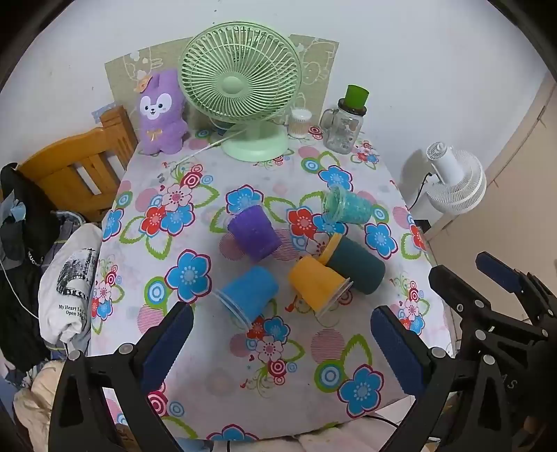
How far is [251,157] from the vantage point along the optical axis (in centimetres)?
47.2

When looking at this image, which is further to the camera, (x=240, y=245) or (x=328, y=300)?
(x=240, y=245)

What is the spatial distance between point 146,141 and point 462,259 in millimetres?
1696

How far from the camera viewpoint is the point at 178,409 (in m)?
0.230

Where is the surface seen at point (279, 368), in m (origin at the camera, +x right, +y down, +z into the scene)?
(-0.002, 0.191, 0.285)

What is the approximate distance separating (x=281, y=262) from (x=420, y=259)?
0.312 meters

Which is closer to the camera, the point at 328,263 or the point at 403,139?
the point at 328,263

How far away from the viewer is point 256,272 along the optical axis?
0.992 ft

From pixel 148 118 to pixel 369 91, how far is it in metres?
0.612

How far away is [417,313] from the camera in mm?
342

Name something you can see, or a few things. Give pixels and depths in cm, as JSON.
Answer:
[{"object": "blue cup", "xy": [249, 290], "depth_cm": 28.0}, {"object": "floral tablecloth", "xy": [216, 376], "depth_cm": 26.9}]

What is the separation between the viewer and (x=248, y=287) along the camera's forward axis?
28.2 cm

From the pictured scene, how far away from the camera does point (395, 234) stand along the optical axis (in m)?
0.422

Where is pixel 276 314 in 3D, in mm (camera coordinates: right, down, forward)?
(-7, 115, 325)

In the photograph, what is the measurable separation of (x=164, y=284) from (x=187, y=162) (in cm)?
30.3

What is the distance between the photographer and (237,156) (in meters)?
0.474

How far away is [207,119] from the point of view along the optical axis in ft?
1.684

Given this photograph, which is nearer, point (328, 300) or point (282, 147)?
point (328, 300)
